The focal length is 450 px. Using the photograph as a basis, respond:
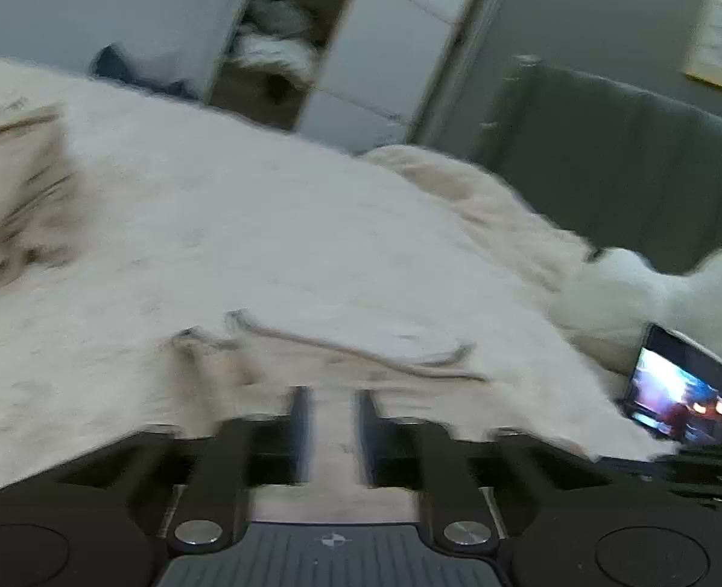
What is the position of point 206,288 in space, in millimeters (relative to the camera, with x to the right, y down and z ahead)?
(-127, -4, 362)

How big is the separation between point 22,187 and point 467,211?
1063 millimetres

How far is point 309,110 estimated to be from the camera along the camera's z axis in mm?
2007

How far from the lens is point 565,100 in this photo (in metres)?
1.443

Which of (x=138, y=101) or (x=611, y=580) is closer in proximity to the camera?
(x=611, y=580)

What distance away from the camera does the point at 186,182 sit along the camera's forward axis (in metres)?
0.581

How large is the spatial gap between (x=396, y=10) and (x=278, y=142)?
4.254 ft

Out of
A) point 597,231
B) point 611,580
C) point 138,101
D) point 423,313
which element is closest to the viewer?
point 611,580

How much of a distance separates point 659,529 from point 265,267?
1.412 feet

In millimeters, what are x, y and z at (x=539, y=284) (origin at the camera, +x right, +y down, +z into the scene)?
(379, -20, 917)

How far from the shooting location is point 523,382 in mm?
484

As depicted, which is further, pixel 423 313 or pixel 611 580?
pixel 423 313

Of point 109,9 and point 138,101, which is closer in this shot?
point 138,101

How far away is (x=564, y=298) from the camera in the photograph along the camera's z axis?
2.345 ft

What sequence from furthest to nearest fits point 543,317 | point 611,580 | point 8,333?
point 543,317
point 8,333
point 611,580

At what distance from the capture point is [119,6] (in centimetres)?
166.2

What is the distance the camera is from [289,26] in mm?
1900

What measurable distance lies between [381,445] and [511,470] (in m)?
0.032

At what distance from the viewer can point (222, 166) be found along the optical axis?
2.353ft

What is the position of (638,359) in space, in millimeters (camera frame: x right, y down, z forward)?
(383, 89, 540)

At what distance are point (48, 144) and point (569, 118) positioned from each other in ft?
5.225

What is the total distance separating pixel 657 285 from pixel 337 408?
60.6cm

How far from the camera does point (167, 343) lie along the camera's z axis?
276 millimetres
